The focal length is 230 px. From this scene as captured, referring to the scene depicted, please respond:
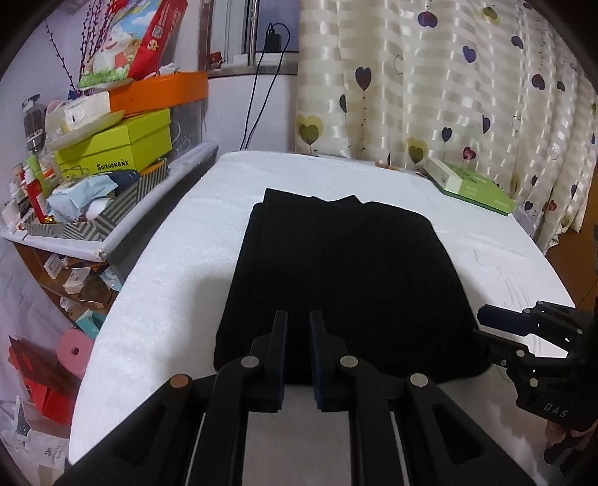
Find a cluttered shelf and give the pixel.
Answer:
(93, 168)

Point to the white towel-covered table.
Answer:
(168, 280)

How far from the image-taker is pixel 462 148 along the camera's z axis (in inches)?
19.33

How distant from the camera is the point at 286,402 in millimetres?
129

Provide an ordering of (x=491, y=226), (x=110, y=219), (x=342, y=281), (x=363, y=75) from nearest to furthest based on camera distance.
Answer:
1. (x=342, y=281)
2. (x=110, y=219)
3. (x=491, y=226)
4. (x=363, y=75)

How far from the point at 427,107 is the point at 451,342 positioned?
593mm

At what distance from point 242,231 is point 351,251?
12.5 cm

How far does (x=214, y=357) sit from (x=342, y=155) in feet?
1.675

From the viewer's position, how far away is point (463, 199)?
40.5cm

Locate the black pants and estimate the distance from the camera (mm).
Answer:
[336, 269], 177 mm

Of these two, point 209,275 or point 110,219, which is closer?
point 209,275

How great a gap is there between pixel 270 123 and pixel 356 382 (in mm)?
642

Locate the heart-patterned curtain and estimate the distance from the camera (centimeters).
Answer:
(449,94), 38.4 centimeters

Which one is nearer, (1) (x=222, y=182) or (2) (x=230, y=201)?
(2) (x=230, y=201)

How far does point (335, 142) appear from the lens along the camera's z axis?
48.1 cm

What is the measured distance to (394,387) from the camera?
6.6 cm

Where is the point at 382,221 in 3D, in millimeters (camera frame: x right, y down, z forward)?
(90, -38, 227)

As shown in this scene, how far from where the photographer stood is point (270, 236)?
192mm

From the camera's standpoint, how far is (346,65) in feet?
1.319

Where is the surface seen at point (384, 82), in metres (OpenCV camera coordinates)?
(0.196, -0.391, 0.373)

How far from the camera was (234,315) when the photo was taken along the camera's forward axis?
15.5cm
